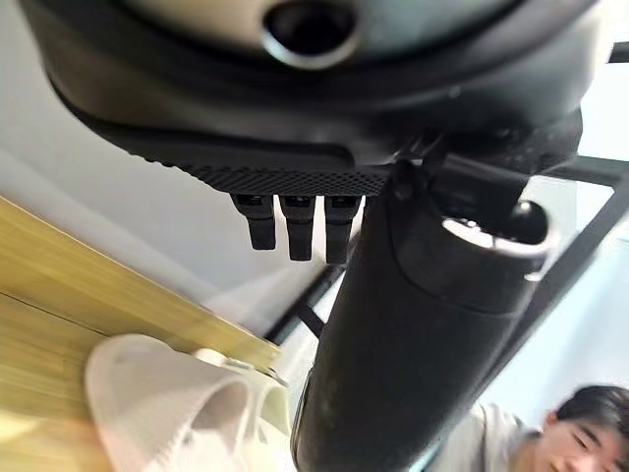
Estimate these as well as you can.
4 inches — is the spot at pixel [419, 276] closer than that to the camera?
[a] No
[b] Yes
b
4.3 inches — is the spot at pixel [431, 206] closer than that to the camera?
[a] No
[b] Yes
b
5 inches — is the spot at pixel [318, 148] closer than that to the camera?
[a] No
[b] Yes
b
